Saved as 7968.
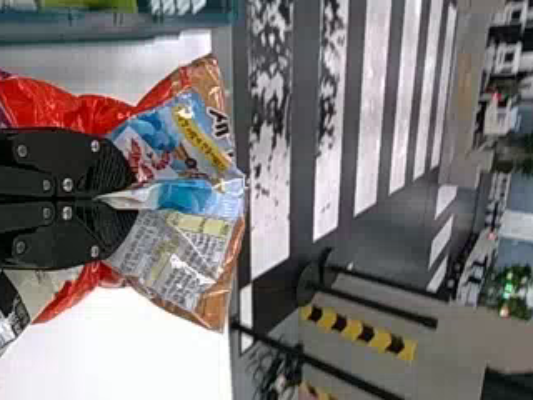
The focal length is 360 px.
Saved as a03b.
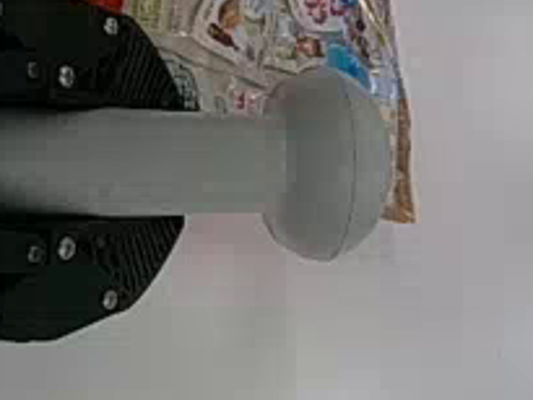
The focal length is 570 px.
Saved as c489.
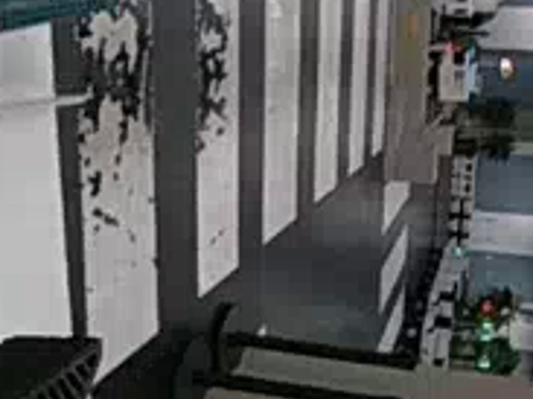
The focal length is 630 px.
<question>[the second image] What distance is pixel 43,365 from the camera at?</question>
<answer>26 centimeters</answer>
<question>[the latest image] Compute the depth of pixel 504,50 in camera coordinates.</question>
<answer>1345 centimeters</answer>
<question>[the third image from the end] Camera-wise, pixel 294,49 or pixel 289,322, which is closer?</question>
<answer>pixel 294,49</answer>
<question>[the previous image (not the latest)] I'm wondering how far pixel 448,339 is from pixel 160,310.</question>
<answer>23 centimeters</answer>
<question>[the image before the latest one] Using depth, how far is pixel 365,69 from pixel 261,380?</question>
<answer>19 centimeters</answer>
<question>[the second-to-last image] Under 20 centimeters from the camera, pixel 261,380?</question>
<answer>no</answer>
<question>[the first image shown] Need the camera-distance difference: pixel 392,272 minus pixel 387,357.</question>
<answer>222 centimeters</answer>
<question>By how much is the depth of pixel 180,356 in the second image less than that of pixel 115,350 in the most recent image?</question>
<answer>188 centimeters</answer>
